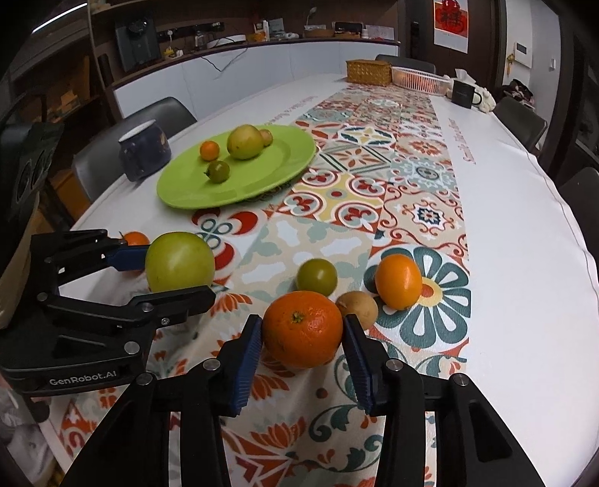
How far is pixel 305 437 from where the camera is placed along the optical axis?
101mm

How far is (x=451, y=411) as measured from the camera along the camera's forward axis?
4.8 centimetres

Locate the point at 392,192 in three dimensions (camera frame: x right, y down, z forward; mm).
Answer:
(101, -57, 240)

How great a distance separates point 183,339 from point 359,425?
0.134 meters

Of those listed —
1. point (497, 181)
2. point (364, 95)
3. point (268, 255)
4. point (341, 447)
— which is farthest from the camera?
point (364, 95)

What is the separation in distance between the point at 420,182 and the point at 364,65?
732 mm

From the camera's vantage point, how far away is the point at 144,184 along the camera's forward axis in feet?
1.075

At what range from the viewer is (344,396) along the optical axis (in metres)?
0.116

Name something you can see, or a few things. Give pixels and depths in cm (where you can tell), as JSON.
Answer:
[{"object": "small reddish fruit", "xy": [266, 137], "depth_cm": 31.2}, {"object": "oval orange fruit", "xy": [398, 281], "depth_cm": 13.7}, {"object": "small brown fruit", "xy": [357, 307]}, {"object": "big orange", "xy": [303, 327], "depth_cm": 9.8}, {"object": "small green fruit", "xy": [316, 277], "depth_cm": 14.9}]

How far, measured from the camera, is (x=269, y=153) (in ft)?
1.017

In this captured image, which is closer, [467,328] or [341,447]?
[341,447]

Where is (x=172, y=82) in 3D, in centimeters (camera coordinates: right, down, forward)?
(-60.0, -77.3, 79.9)

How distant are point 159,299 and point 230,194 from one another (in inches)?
6.09

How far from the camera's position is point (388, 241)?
193 millimetres

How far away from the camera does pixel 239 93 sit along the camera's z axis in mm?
1220

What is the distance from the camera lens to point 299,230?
0.693 ft

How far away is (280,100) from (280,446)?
69.8 cm

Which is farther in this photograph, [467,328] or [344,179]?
[344,179]
